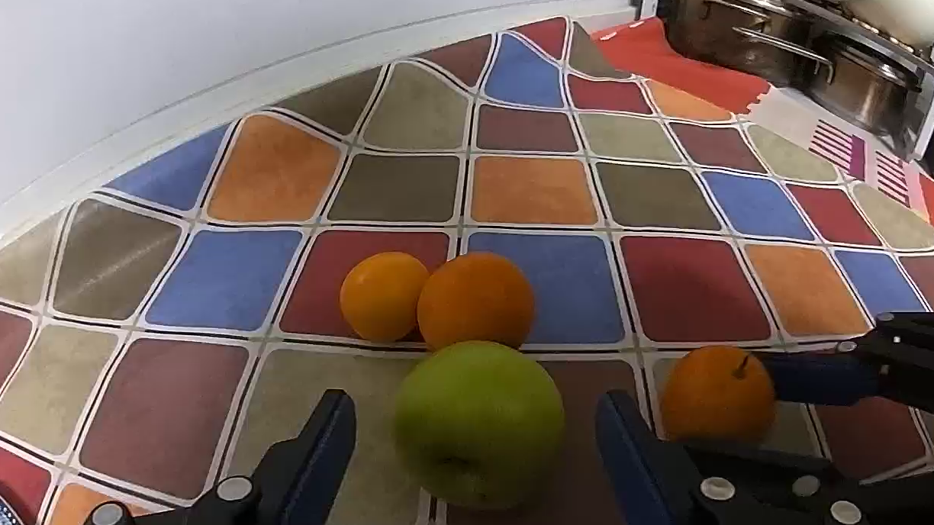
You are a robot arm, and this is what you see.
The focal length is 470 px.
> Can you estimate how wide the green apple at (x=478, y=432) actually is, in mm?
The green apple at (x=478, y=432): about 46mm.
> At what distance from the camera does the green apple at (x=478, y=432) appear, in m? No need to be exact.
Depth: 0.11m.
